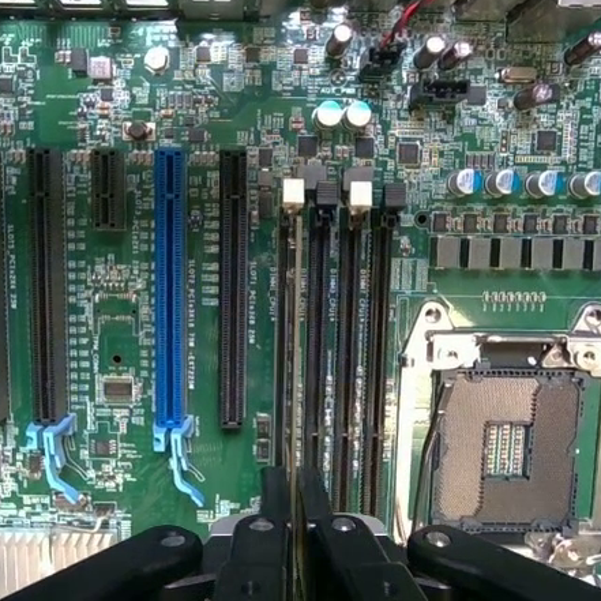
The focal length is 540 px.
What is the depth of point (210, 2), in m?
0.162
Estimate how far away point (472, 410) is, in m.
0.185
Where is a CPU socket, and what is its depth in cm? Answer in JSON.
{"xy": [506, 453], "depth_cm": 18.7}
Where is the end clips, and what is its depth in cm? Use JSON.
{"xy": [290, 194], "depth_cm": 16.1}
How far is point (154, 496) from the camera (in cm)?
18.9
